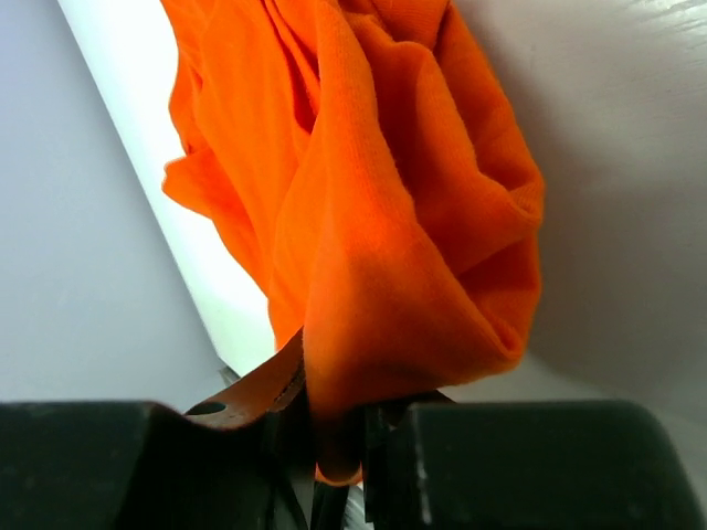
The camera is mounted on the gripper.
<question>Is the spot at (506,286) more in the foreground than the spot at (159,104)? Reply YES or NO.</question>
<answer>YES</answer>
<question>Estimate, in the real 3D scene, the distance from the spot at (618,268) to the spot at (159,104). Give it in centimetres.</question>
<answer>around 40.8 cm</answer>
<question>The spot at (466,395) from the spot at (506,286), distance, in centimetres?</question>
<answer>around 9.5 cm</answer>
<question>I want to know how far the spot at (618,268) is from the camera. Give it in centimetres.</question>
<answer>around 10.6 cm</answer>
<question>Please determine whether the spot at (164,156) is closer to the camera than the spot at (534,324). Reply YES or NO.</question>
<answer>NO</answer>
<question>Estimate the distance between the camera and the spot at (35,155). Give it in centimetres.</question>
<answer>around 60.3 cm</answer>
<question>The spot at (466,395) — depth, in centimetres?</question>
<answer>around 18.6 cm</answer>
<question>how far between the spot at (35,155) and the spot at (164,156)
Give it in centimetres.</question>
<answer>around 28.2 cm</answer>
